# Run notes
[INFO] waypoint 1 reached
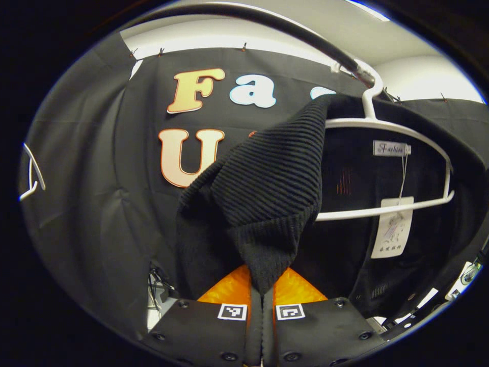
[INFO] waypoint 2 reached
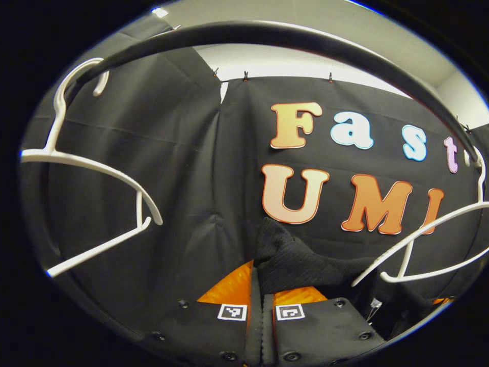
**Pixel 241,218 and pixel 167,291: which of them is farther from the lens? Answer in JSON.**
{"value": "pixel 241,218"}

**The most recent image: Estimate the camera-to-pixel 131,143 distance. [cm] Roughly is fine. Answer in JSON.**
{"value_cm": 46}

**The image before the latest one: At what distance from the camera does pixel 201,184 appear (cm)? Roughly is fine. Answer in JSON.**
{"value_cm": 12}

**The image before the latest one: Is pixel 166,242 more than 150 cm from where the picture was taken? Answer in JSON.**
{"value": false}

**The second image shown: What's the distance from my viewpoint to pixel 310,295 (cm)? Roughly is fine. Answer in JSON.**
{"value_cm": 8}

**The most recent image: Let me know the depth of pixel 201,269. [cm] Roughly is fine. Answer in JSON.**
{"value_cm": 83}

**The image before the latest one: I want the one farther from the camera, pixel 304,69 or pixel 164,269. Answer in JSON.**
{"value": "pixel 164,269"}

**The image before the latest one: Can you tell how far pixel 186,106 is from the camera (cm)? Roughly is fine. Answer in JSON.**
{"value_cm": 75}

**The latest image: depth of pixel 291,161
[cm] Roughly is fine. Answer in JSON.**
{"value_cm": 84}

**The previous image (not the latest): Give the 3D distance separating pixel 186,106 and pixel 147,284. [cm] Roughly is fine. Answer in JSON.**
{"value_cm": 129}

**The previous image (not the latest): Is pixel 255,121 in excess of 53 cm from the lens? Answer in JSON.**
{"value": true}

